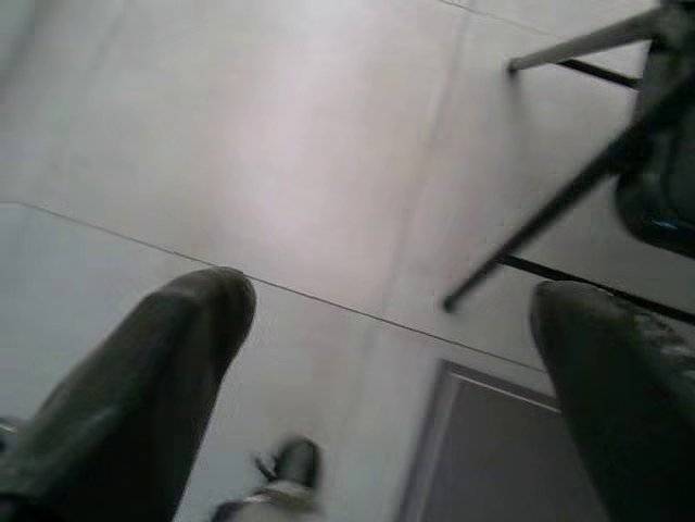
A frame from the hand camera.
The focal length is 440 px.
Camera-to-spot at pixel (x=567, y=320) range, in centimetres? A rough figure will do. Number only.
9
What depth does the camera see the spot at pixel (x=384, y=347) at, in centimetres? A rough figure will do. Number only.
68
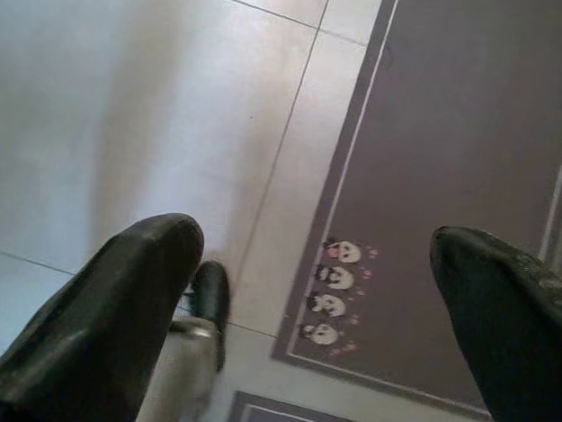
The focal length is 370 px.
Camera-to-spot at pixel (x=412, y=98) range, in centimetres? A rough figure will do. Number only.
71
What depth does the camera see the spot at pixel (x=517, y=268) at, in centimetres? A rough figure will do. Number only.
7
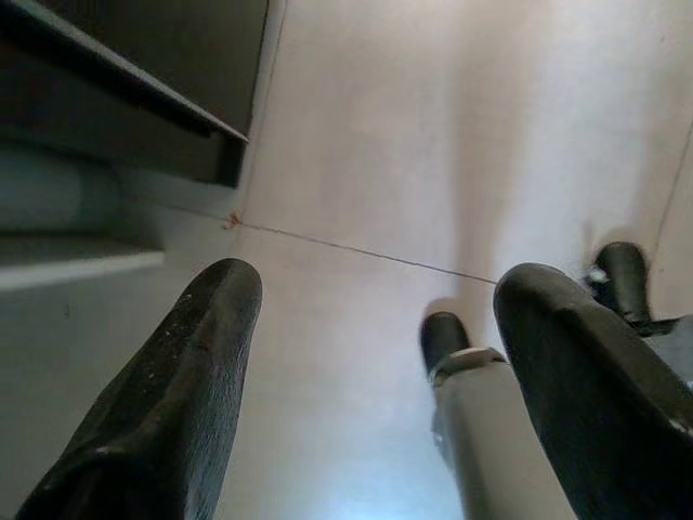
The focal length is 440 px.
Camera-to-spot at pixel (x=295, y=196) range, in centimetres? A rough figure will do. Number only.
66
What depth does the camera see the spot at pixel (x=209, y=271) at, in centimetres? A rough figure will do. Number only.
9
